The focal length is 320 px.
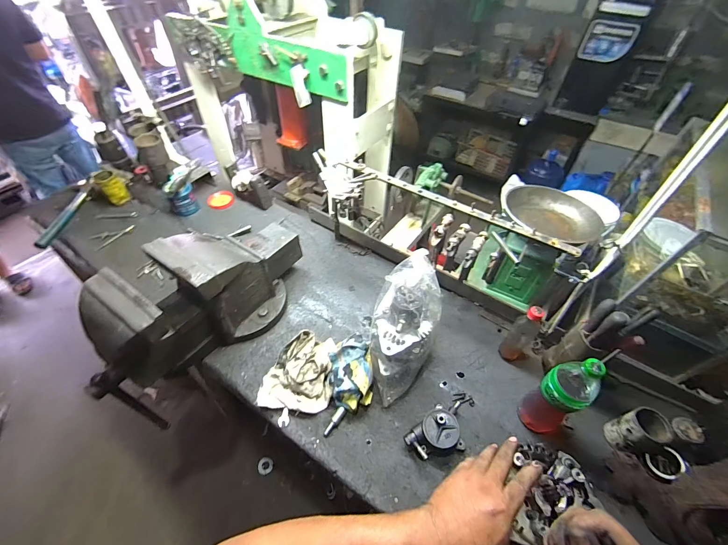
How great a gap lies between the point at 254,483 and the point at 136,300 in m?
1.117

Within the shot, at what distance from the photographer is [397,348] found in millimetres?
682

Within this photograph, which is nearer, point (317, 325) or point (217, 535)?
point (317, 325)

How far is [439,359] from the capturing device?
817 mm

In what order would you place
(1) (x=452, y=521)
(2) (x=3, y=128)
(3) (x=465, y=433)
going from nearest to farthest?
1. (1) (x=452, y=521)
2. (3) (x=465, y=433)
3. (2) (x=3, y=128)

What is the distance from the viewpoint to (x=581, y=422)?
2.395 ft

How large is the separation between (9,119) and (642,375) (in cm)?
273.0

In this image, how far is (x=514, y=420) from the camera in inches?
28.76

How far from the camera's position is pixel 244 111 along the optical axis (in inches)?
98.60

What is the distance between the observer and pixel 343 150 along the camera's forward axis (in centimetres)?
109.8

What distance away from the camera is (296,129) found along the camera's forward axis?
1.280 meters

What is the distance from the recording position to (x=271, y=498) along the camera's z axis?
131.5cm

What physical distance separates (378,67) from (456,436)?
111.4 centimetres

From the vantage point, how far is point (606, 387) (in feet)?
2.545

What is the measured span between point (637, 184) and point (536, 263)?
24.99 inches

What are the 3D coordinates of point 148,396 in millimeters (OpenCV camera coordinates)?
(-1052, 605, 1550)

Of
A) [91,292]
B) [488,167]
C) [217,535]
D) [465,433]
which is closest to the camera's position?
[91,292]

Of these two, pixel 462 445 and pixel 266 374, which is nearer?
pixel 462 445

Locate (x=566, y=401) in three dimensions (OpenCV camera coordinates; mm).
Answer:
(371, 236, 582)

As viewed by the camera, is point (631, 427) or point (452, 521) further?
point (631, 427)

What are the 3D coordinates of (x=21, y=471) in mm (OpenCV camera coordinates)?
(-1418, 828, 1317)

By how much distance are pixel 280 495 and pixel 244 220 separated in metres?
1.127

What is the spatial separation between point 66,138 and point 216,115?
1109mm
